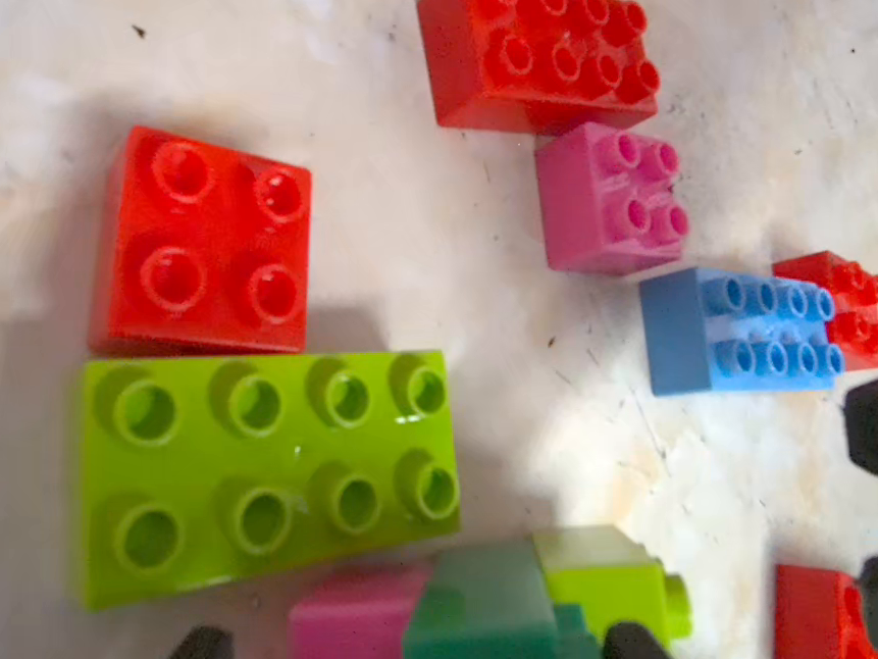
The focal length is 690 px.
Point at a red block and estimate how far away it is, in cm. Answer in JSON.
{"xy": [207, 217], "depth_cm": 11.2}
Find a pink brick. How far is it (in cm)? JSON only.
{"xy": [615, 221], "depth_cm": 16.7}
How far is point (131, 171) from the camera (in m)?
0.107
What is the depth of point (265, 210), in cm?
11.3
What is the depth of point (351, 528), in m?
0.111
